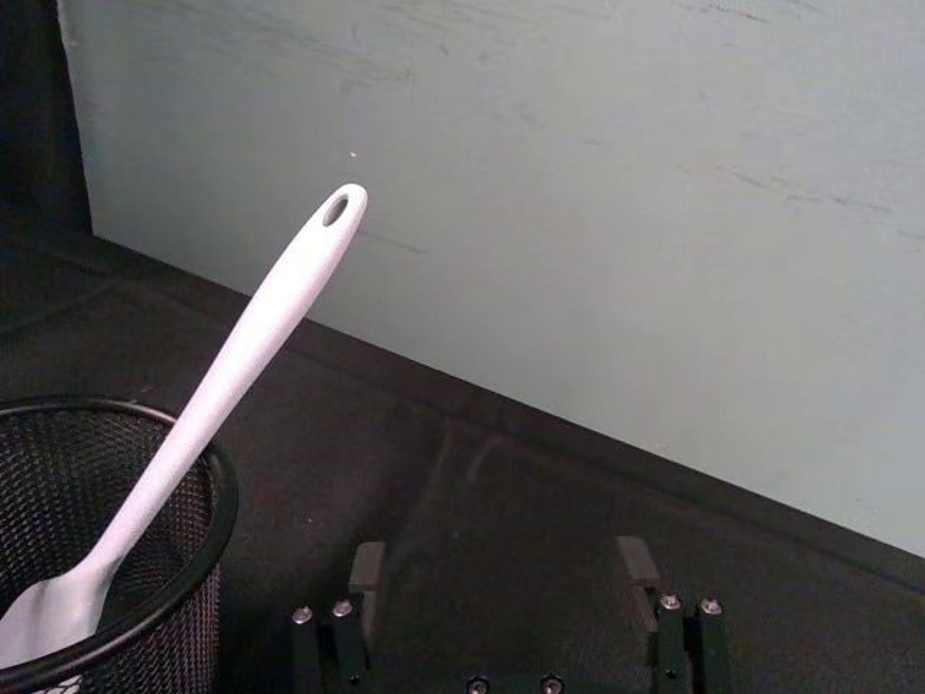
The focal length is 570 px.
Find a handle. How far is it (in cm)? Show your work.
Position in the image: (310, 259)
Edge pixels: (105, 566), (357, 187)
Size in the image = sqrt((357 - 105)^2 + (566 - 187)^2) = 455 px
Actual size: about 13.1 cm
Distance from the camera = focal length * actual size / size in the image = 570 * 13.1 / 455 = 16.4 cm
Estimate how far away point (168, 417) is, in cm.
17.2
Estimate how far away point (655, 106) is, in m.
0.560
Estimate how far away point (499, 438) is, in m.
0.355
